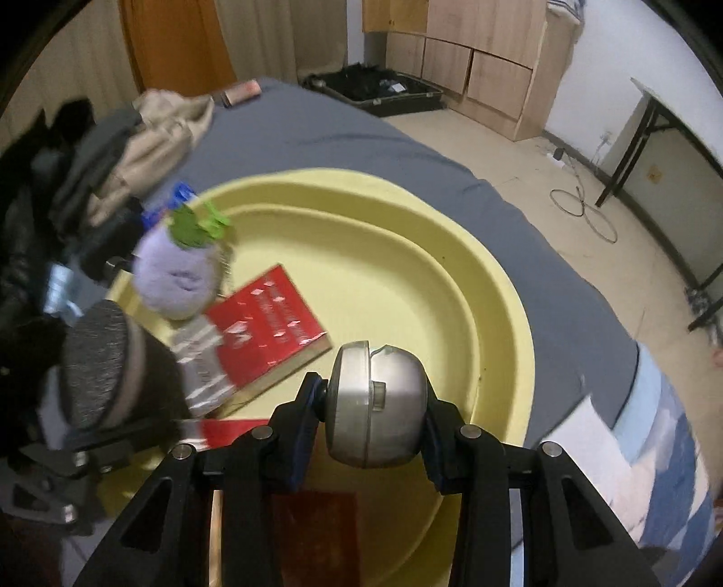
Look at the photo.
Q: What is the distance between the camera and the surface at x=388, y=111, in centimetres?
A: around 120 centimetres
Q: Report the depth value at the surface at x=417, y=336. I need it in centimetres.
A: around 16 centimetres
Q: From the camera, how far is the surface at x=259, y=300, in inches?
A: around 7 inches
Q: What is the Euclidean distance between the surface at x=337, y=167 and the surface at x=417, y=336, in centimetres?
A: around 19 centimetres
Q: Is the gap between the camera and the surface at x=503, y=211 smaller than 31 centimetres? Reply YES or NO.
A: YES
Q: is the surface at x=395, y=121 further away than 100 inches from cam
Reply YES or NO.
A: NO
